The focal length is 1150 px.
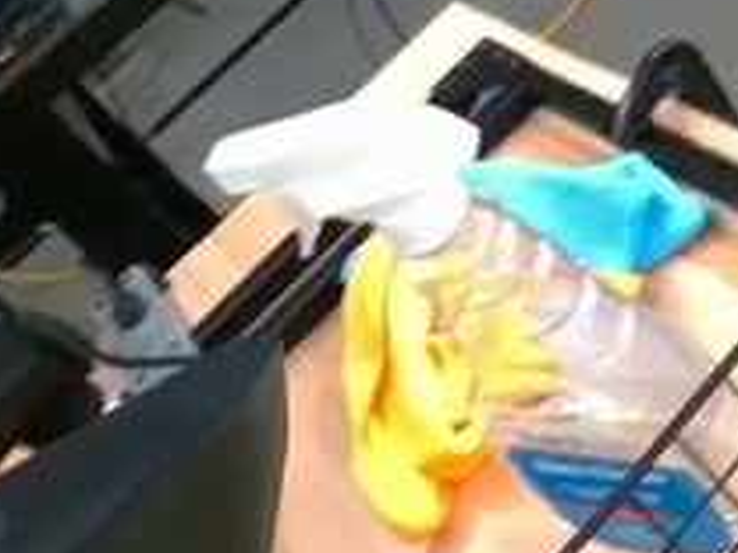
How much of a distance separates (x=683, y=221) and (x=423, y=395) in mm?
167

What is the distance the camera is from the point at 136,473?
79mm

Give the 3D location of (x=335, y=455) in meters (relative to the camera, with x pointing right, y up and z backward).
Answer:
(-0.017, -0.103, -0.690)

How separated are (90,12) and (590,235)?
0.55m

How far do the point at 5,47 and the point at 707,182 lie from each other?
0.63 metres

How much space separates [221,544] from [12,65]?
3.151 feet

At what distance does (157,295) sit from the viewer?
87.1 centimetres

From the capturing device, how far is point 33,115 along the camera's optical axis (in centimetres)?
103.1

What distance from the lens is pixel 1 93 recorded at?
99.3cm

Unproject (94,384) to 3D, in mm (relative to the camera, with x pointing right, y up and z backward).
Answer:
(-172, -67, -770)

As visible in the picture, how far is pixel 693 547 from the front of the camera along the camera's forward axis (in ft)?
1.63

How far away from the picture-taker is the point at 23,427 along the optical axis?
70.7cm

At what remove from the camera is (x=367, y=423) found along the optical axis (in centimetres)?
64.2

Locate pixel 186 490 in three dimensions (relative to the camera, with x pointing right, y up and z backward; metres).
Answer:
(-0.012, -0.015, -0.083)

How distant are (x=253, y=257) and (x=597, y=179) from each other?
0.31 metres

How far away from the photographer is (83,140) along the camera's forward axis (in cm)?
108.4

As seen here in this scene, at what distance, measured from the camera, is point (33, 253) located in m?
1.11

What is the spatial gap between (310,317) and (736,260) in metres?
0.30

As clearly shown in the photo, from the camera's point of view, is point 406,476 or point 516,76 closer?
point 406,476
